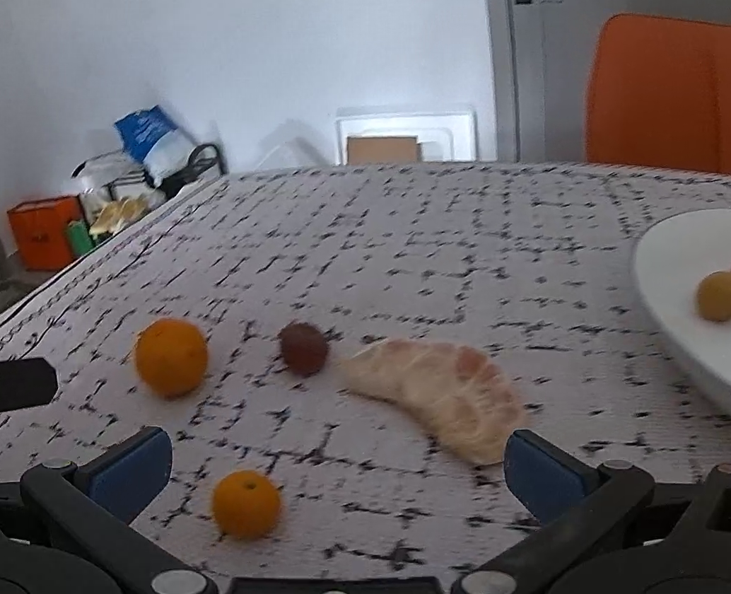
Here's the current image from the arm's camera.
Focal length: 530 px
A string stretched from the dark red fruit near column 303, row 347 to the small orange near column 247, row 504 would measure 9.3 cm.
The depth at the dark red fruit near column 303, row 347 is 24.6 cm.
From the lens, the white plate near column 696, row 363 is about 17.0 cm away.
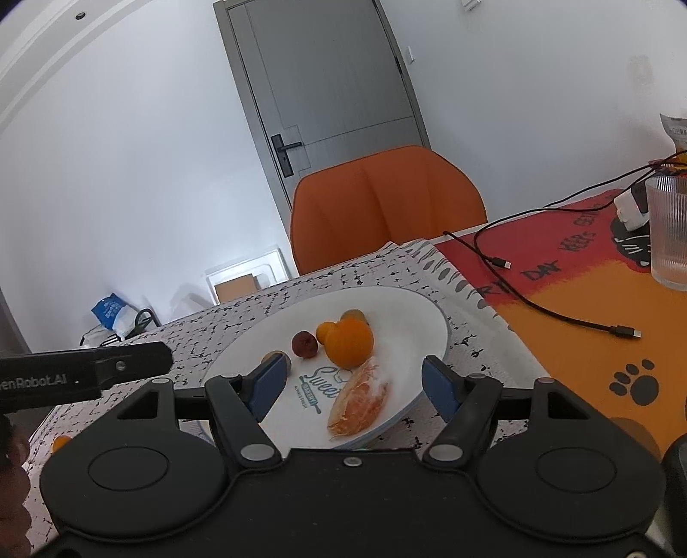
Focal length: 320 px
A string stretched from the dark red fruit near column 304, row 344 to the plate near column 412, row 318 would measure 10.1 cm.
The depth at the dark red fruit near column 304, row 344 is 28.8 cm.
From the lens, the plate near column 412, row 318 is about 26.3 cm away.
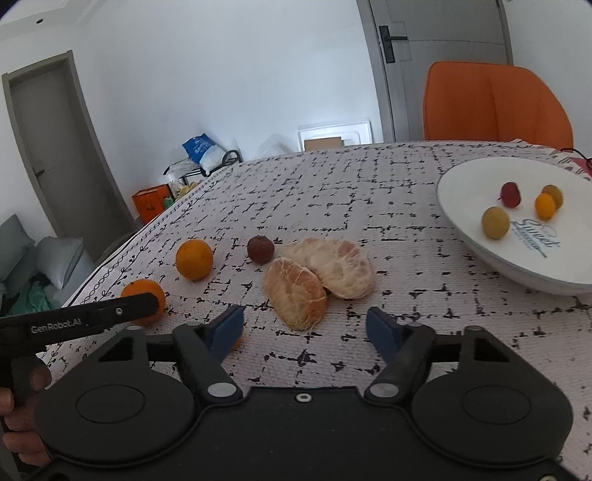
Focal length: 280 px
A string stretched from the orange chair near column 492, row 107 to the white plate near column 462, row 177 would measure 57.0 cm.
The depth at the white plate near column 462, row 177 is 23.3 cm.
From the lens, the orange chair near column 492, row 107 is about 55.4 cm away.
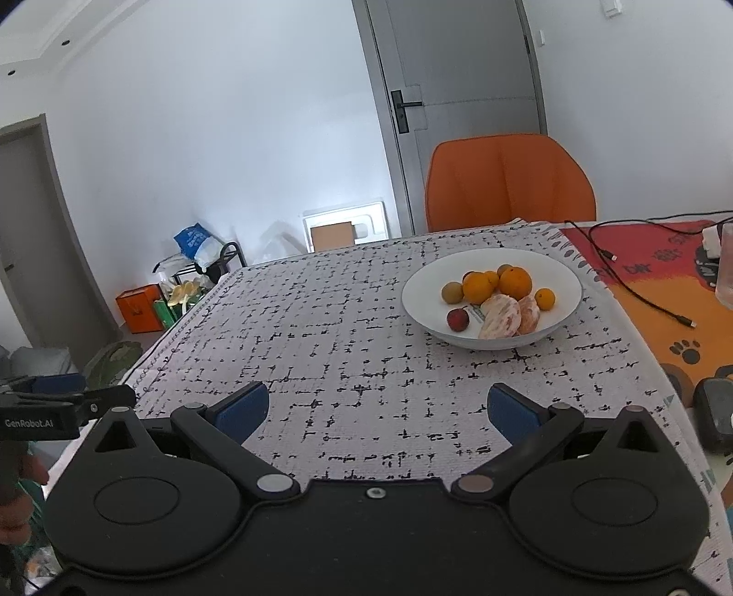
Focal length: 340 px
A string stretched from the kiwi near column 452, row 291 to the orange chair near column 509, row 183 would measure 60.6 cm.
The depth at the peeled citrus near column 502, row 317 is 31.3 cm.
From the lens, the red fruit near column 457, row 319 is about 35.5 cm away.
